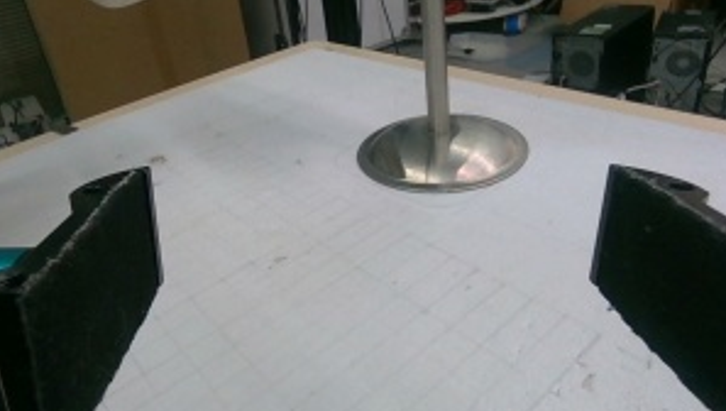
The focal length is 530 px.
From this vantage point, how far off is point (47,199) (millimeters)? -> 484
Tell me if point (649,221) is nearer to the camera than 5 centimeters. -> No
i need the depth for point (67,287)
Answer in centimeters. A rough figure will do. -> 6
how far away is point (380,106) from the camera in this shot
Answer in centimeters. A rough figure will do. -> 58
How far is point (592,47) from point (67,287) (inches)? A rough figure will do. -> 72
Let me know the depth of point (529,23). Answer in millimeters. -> 3186
